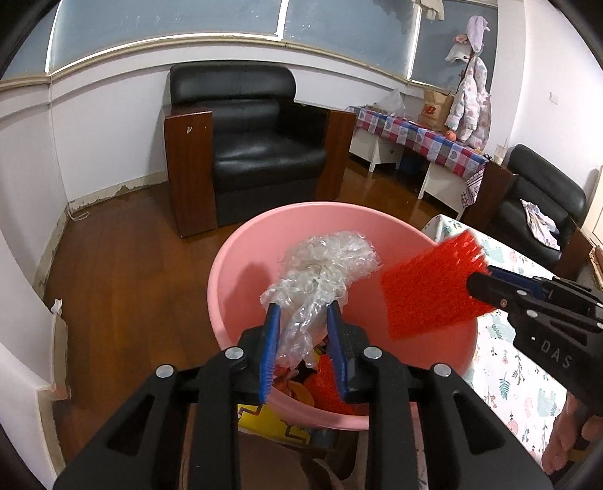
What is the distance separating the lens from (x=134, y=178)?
1.232m

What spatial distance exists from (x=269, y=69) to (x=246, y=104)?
32.9 cm

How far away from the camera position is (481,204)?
113.0 cm

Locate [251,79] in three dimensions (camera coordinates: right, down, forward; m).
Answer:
(-0.299, -0.996, 1.118)

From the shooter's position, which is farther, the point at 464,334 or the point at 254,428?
the point at 254,428

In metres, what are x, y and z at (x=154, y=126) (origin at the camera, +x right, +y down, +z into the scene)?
(-0.926, -0.747, 1.111)

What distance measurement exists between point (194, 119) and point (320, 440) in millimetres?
919

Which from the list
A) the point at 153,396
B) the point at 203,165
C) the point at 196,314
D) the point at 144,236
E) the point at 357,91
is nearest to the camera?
the point at 153,396

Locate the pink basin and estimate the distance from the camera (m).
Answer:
[234, 264], 0.187 m

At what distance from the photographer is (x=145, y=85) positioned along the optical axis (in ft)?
2.949

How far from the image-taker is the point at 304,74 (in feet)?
4.631

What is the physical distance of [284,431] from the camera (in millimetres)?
247

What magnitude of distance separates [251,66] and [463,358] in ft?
5.270

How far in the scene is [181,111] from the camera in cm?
70.4

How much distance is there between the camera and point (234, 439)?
4.2cm

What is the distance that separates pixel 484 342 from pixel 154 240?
1146 mm

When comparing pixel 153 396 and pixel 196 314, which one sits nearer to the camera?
pixel 153 396

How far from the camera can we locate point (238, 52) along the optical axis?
1.056 m
